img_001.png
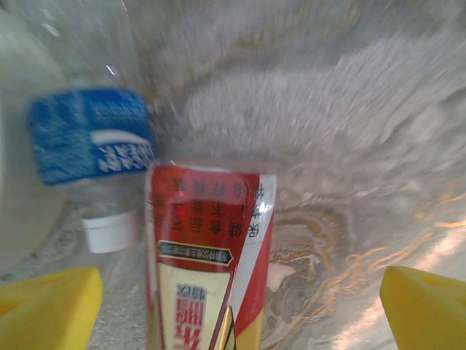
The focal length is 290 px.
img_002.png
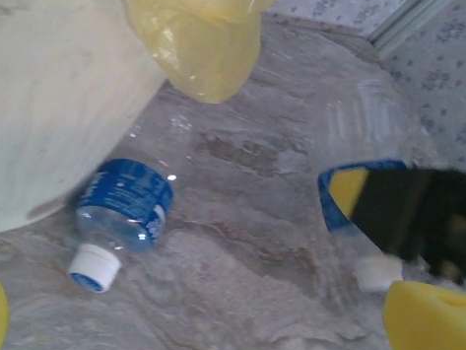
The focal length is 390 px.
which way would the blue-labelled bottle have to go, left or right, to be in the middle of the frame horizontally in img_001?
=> right
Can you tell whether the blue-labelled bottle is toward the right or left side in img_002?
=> left
